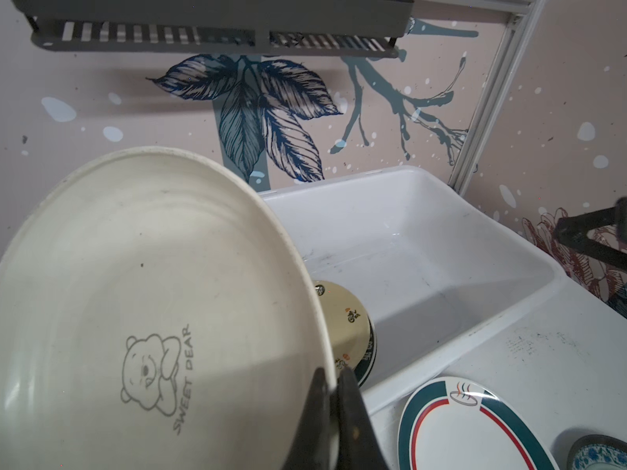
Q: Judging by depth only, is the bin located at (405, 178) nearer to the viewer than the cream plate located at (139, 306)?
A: No
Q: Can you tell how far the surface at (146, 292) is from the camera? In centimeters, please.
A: Around 13.5 cm
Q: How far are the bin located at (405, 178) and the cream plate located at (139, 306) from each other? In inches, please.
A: Around 18.8 in
